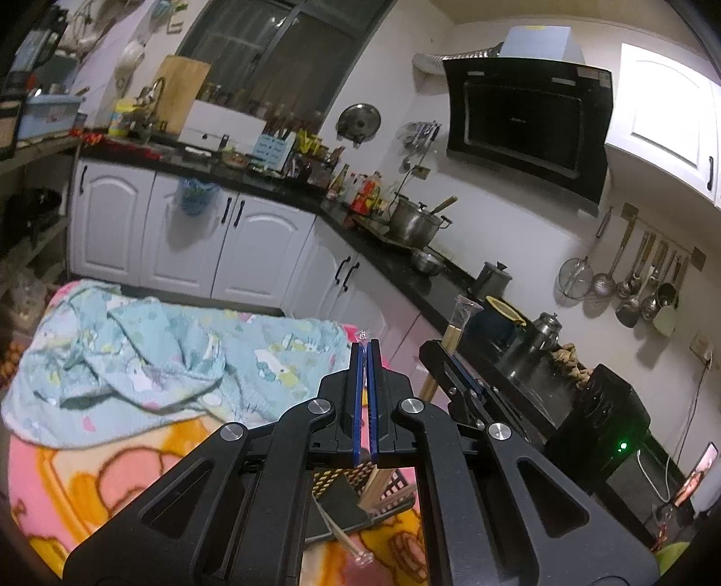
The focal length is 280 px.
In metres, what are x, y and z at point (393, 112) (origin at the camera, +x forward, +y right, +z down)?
(1.741, 0.240, -1.278)

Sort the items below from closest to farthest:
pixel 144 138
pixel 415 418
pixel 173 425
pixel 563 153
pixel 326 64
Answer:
pixel 415 418, pixel 173 425, pixel 563 153, pixel 144 138, pixel 326 64

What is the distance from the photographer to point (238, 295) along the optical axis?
1394mm

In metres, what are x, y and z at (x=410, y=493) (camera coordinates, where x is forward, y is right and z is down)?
(0.257, 0.059, 0.243)

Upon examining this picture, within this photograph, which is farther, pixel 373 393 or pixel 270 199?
pixel 270 199

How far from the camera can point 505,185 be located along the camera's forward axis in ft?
3.793

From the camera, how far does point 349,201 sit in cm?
168.6

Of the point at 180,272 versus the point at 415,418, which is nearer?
the point at 415,418

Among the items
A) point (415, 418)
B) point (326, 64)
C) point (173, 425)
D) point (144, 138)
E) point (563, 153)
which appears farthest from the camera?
point (326, 64)

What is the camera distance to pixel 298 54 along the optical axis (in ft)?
4.398

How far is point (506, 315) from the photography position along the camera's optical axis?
693mm

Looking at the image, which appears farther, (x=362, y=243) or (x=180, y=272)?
(x=180, y=272)

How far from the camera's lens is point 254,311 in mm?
1483

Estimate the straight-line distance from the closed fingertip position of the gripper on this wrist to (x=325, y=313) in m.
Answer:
1.057

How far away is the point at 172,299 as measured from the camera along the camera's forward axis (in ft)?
3.841

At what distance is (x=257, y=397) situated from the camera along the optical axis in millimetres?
388

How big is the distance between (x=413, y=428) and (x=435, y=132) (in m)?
1.861

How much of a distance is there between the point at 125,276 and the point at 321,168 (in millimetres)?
1333

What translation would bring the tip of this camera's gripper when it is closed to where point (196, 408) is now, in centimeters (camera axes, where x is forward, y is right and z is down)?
(20.3, -24.4, 14.6)

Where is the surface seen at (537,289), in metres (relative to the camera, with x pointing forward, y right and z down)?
(0.986, 0.737, 0.011)

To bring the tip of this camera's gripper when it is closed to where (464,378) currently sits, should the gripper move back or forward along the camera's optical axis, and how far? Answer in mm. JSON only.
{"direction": "forward", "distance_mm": 33}

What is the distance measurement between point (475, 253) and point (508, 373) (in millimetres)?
836

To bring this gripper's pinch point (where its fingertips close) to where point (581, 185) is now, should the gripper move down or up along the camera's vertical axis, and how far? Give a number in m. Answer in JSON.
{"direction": "up", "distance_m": 0.425}

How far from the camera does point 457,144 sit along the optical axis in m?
1.290

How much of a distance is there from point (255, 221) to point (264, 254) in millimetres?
186

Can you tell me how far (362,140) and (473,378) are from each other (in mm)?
1937

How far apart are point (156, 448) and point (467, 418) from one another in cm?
37.7
